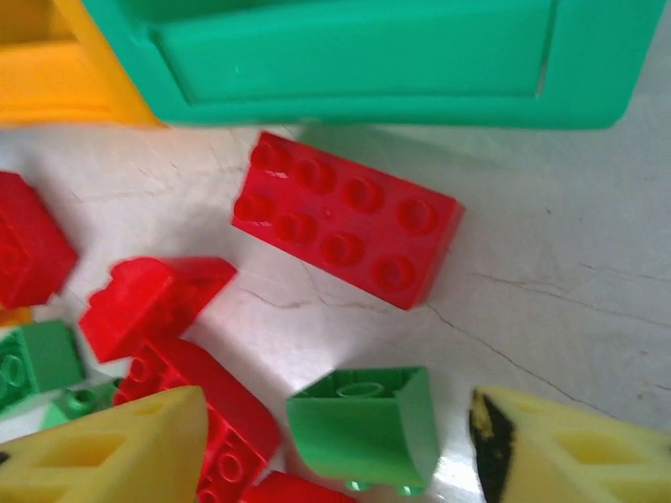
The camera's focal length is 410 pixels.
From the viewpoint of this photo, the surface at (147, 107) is 123 millimetres away.
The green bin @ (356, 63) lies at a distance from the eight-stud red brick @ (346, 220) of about 41 millimetres.
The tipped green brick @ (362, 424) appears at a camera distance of 100 millimetres.
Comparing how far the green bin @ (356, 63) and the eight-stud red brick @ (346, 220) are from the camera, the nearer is the green bin.
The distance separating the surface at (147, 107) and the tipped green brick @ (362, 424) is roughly 109 millimetres.
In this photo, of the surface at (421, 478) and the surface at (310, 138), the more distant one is the surface at (310, 138).
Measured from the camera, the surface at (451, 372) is 121 millimetres away.
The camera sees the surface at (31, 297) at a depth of 187 millimetres.
